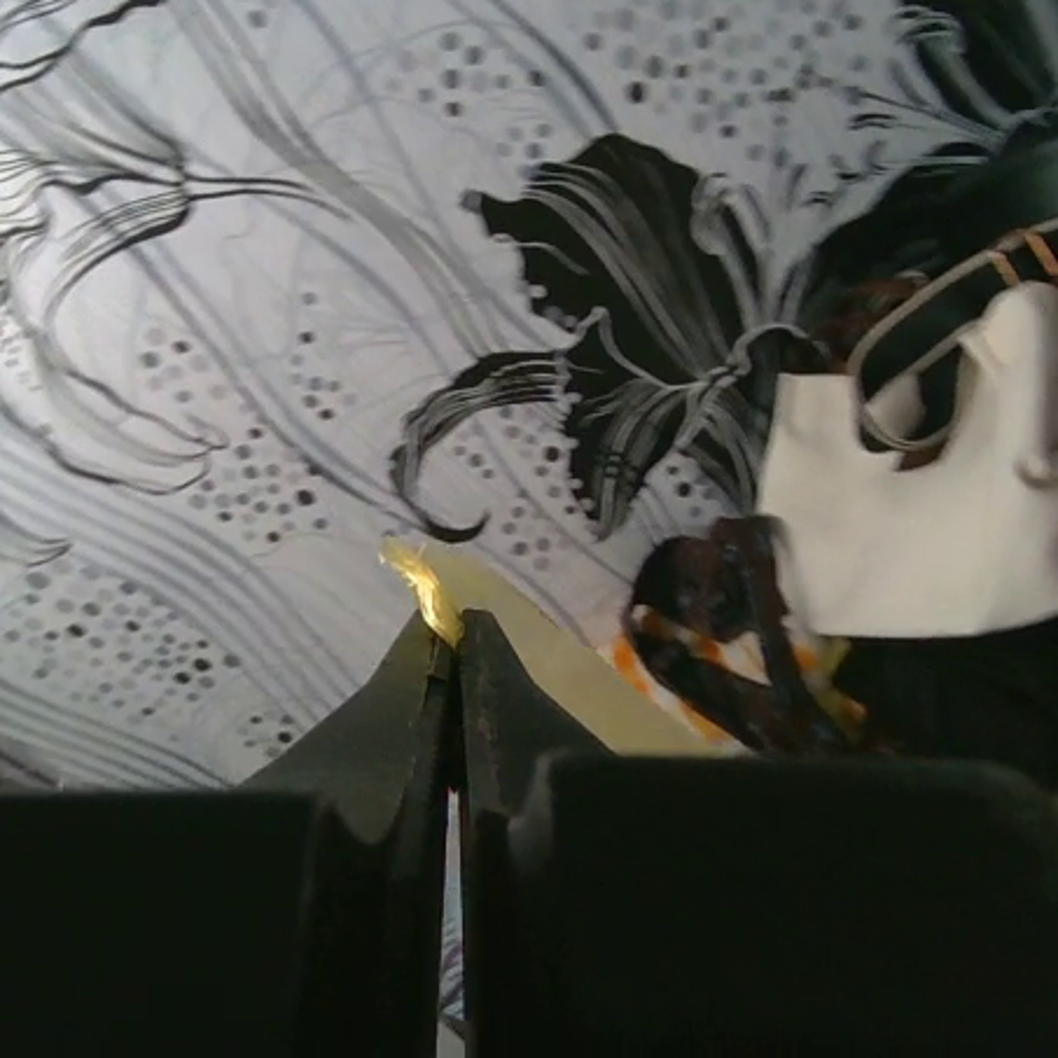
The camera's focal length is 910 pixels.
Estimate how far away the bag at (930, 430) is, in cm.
60.7
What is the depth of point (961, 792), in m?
0.034
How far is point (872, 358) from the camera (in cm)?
64.1
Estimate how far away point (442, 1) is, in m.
0.584
